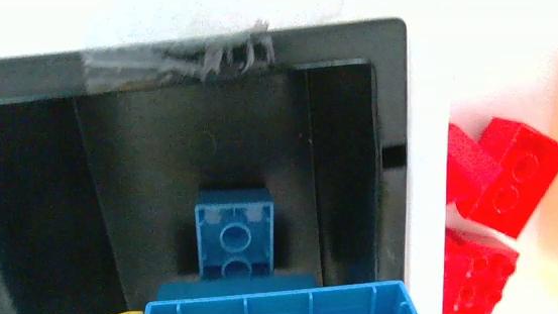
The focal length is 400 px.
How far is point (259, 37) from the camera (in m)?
0.093
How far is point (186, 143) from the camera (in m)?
0.172
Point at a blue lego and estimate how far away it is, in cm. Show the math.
Position in the image: (235, 218)
Opposite edges: (196, 235), (272, 232)
Apparent span = √((272 − 196)² + (235 − 232)²) = 76 px
Physical span ≈ 3.1 cm
Distance = focal length × physical span / apparent span = 400 × 3.1 / 76 = 16.3 cm
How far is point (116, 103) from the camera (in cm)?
16.3
